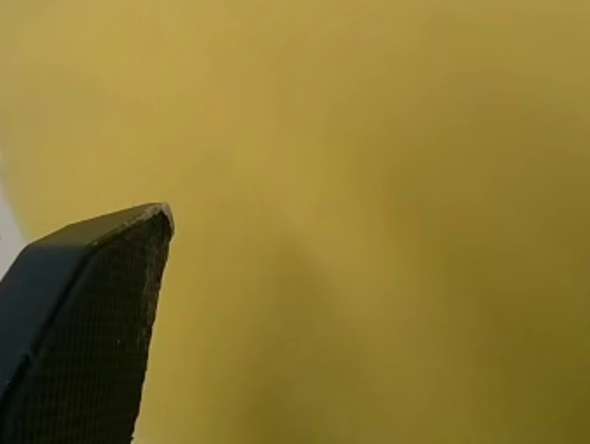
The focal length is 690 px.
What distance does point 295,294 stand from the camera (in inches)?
4.88

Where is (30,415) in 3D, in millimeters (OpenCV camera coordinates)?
(-23, 17, 62)

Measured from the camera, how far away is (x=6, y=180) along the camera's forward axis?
183mm

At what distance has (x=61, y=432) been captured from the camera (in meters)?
0.067

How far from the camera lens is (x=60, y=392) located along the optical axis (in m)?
0.067

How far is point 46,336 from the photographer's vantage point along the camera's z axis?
0.065 metres

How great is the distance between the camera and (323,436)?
4.25 inches

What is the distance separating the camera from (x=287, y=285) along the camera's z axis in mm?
125

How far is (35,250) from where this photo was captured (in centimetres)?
7.6

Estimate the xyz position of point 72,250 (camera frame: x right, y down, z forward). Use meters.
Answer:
(-0.024, 0.003, 0.075)

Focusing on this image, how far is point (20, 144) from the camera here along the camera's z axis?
189 mm
